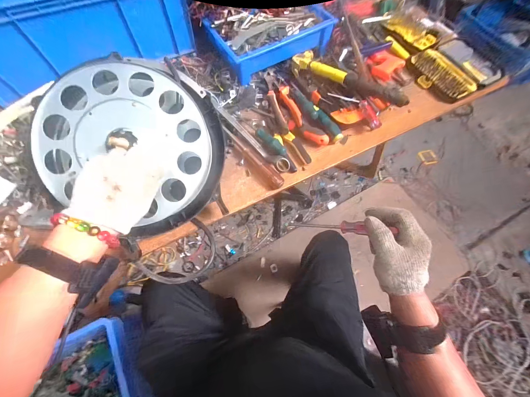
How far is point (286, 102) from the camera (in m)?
0.530
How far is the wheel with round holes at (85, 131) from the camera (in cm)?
38.6
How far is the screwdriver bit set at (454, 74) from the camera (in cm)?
62.9
